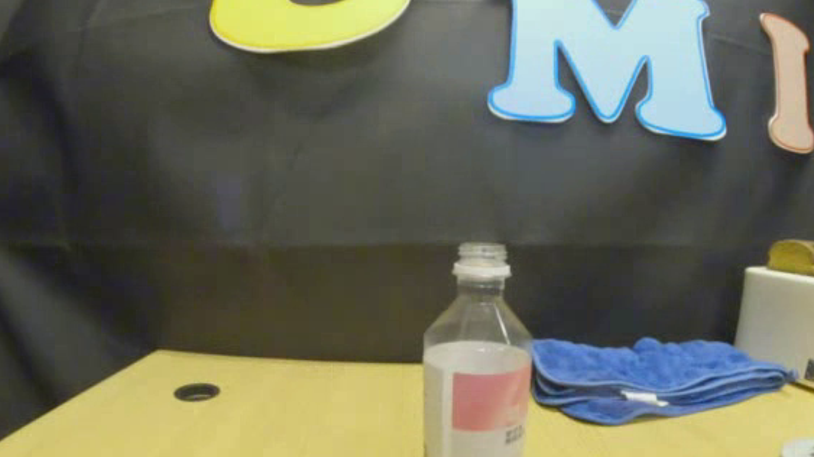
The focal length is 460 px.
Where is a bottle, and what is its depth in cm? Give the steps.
Location: (474, 352)
Opposite edges: (423, 392), (527, 393)
Size in pixels = √((527 - 423)² + (393 - 392)²) = 104 px
Real size ≈ 5.8 cm
Distance = focal length × real size / size in pixels = 460 × 5.8 / 104 = 25.7 cm
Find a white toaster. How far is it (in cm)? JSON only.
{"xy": [808, 327], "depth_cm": 54.2}
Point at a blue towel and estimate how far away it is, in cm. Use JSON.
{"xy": [609, 385], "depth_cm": 50.3}
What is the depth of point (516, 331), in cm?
24.9
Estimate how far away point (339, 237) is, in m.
0.602
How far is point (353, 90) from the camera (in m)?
0.573
